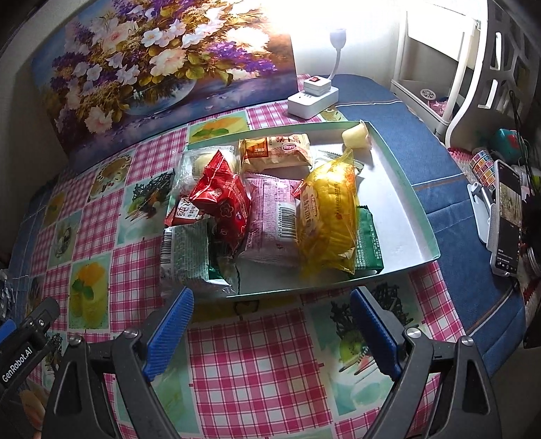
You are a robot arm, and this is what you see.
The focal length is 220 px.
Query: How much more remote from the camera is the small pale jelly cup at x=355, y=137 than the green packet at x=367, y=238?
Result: Roughly 3.2 inches farther from the camera.
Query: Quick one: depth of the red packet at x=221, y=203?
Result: The depth is 7.0 inches.
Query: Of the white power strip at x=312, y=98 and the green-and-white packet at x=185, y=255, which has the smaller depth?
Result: Closer: the green-and-white packet
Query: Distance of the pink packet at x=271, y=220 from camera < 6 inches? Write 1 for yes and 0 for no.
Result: 0
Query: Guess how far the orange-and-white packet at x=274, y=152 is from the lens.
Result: Roughly 10.2 inches.
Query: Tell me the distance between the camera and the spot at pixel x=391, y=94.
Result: Approximately 15.5 inches.
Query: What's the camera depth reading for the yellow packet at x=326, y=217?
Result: 6.6 inches or so.
